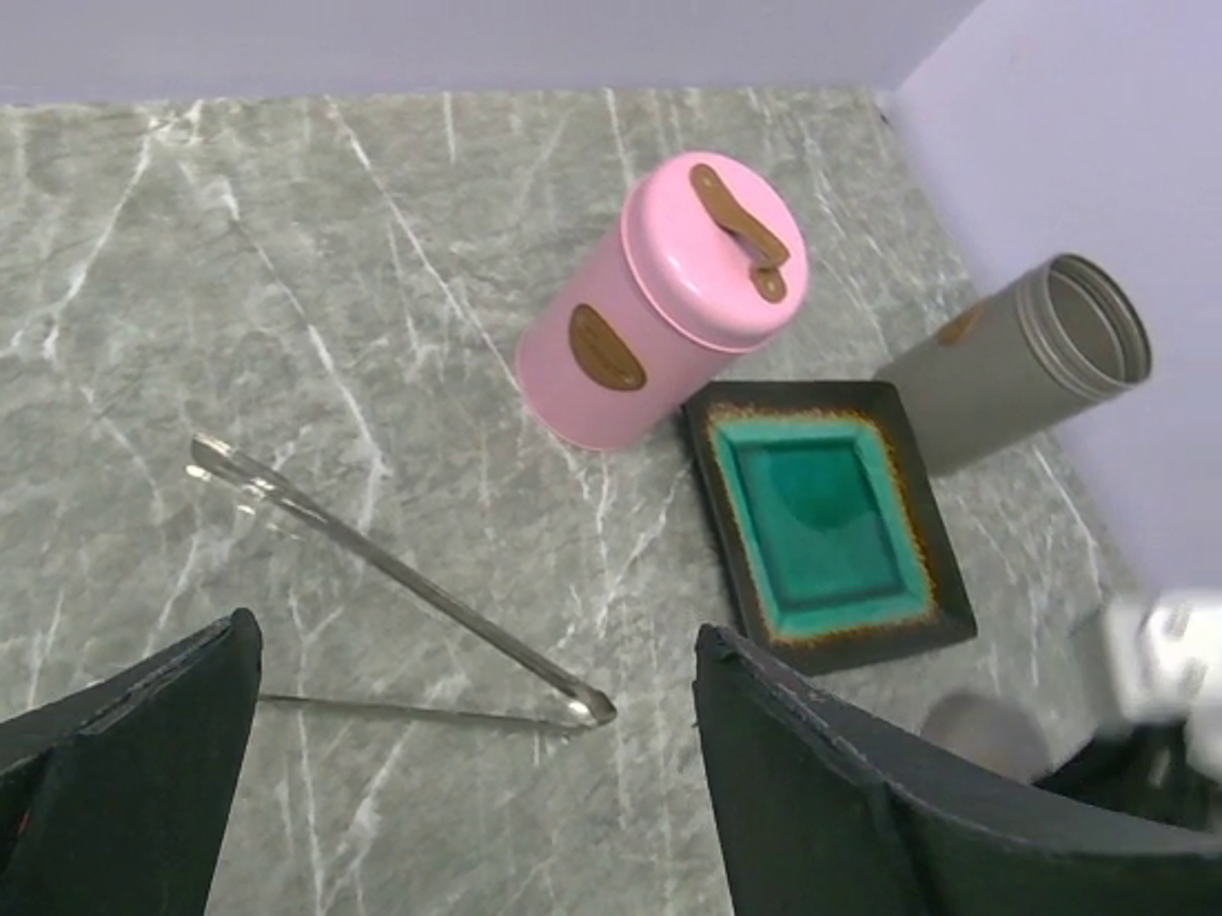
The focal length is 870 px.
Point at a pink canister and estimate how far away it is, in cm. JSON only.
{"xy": [697, 278], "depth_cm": 42.9}
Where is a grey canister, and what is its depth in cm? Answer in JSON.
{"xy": [1052, 344], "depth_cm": 56.6}
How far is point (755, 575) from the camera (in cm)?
57.1
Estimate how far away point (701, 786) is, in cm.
52.2
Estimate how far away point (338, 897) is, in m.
0.422
